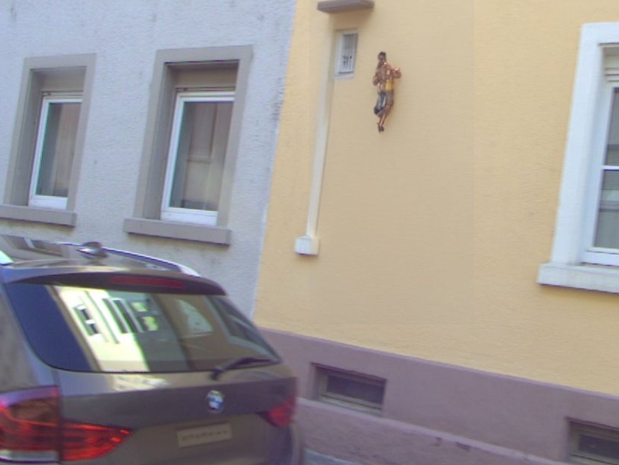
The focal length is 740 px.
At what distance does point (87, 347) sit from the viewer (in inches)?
129

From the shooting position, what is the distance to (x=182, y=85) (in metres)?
8.29

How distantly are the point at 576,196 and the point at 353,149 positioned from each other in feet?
7.42

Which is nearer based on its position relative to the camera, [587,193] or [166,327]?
[166,327]

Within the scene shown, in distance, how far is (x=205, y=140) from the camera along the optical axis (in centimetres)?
870

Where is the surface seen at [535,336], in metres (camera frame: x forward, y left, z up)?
(5.46, -1.72, -0.76)

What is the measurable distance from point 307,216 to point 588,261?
8.50ft

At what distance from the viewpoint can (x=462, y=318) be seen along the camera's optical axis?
19.1 feet

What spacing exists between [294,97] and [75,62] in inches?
129

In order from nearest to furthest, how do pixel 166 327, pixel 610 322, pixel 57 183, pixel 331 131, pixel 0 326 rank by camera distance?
pixel 0 326
pixel 166 327
pixel 610 322
pixel 331 131
pixel 57 183

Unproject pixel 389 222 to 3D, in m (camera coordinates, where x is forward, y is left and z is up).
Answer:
(6.60, -0.73, 0.08)

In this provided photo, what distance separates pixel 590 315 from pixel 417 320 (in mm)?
1439

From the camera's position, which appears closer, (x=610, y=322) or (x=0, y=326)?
(x=0, y=326)

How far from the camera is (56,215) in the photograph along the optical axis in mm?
8872

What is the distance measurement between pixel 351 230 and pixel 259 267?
0.97 metres

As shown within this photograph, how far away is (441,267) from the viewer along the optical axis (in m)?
5.99

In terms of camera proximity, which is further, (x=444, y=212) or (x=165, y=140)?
(x=165, y=140)

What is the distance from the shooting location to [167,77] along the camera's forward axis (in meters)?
8.27

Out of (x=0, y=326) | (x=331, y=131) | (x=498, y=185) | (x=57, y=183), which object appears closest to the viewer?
(x=0, y=326)

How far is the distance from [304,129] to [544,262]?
8.65 feet

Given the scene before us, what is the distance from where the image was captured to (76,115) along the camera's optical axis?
33.4 feet

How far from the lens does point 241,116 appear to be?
7504 millimetres

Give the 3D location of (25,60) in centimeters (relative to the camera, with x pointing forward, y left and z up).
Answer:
(970, 343, 200)
